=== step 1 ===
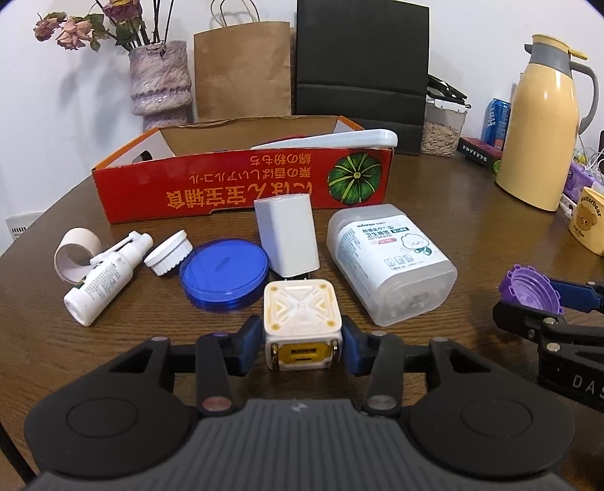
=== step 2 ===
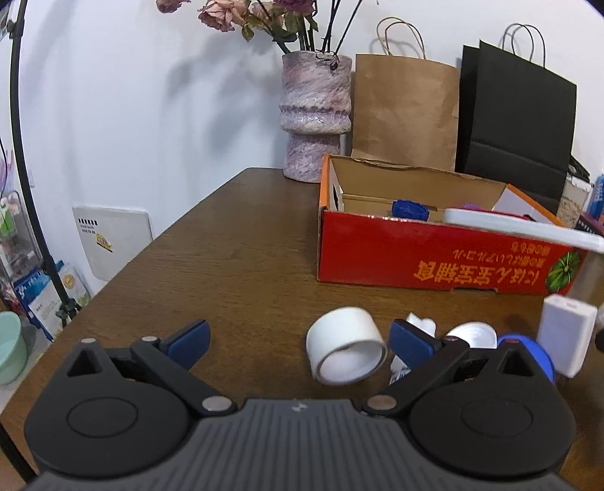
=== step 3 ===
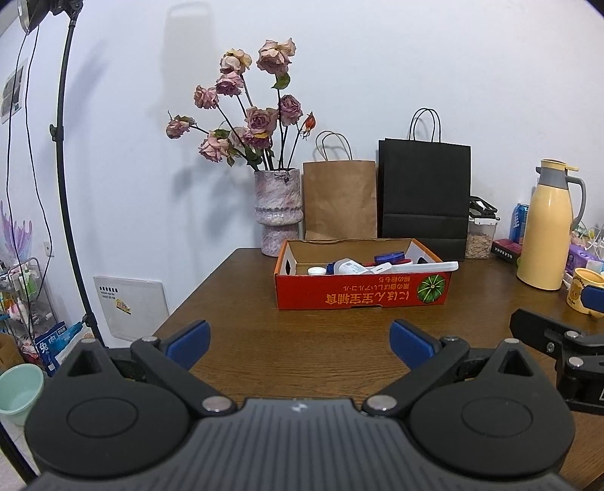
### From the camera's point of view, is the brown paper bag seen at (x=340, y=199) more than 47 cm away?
yes

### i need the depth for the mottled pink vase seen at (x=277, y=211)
73.6 cm

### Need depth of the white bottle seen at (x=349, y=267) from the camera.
52.4 cm

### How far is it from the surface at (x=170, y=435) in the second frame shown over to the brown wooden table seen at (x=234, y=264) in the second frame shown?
23.4 cm

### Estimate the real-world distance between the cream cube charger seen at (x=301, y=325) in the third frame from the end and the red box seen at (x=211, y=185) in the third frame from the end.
19.3 cm

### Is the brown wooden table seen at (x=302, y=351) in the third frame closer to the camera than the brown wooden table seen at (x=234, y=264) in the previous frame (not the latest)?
no

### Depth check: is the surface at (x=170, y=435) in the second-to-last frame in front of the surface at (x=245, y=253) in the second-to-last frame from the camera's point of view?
yes

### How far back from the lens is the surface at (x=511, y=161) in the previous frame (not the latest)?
39.6 cm

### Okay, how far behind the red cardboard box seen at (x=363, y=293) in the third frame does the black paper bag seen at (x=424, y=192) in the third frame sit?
19.7 cm

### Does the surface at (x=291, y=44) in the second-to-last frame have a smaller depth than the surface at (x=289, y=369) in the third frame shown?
no

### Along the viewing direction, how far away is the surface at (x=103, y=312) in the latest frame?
110.4 cm

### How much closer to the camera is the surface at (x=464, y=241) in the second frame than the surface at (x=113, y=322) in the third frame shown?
90.0 cm

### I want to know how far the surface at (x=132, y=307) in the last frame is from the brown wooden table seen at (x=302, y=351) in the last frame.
99.7 cm

